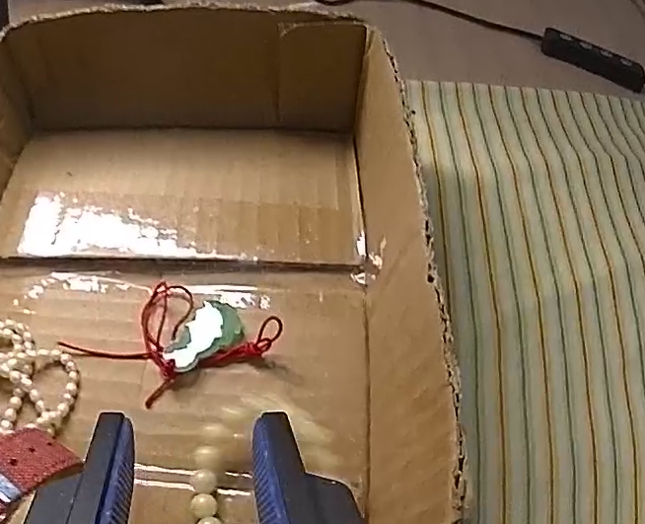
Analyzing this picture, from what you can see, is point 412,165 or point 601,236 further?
point 601,236

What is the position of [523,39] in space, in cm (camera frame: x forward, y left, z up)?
(34.7, -13.0, 13.5)

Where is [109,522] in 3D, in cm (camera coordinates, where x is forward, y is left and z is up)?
(8.0, 3.0, -3.9)

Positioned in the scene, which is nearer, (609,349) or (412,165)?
(412,165)

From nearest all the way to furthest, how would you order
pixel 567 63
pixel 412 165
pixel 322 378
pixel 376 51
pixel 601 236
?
1. pixel 412 165
2. pixel 322 378
3. pixel 376 51
4. pixel 601 236
5. pixel 567 63

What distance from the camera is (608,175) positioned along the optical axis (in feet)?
0.886

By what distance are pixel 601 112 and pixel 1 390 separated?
12.45 inches

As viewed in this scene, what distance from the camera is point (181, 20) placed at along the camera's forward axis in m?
0.229

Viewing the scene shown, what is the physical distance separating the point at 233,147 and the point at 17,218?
0.322ft

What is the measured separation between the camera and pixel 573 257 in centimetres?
24.1

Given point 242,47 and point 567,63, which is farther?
point 567,63

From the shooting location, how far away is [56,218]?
0.231 meters

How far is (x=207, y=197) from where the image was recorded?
0.242 metres

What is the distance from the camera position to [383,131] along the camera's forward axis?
0.218 m

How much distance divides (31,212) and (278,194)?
0.104 metres

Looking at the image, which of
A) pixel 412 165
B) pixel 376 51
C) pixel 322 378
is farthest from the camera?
pixel 376 51

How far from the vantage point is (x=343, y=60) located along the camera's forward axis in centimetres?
24.1

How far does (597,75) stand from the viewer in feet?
1.097

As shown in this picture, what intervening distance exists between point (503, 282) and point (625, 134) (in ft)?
0.441

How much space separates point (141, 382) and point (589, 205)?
20.5 centimetres

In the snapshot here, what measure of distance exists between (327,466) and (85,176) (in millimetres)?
158

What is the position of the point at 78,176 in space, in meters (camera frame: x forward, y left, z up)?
(0.245, 0.104, 0.038)

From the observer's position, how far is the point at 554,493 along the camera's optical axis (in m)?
0.186
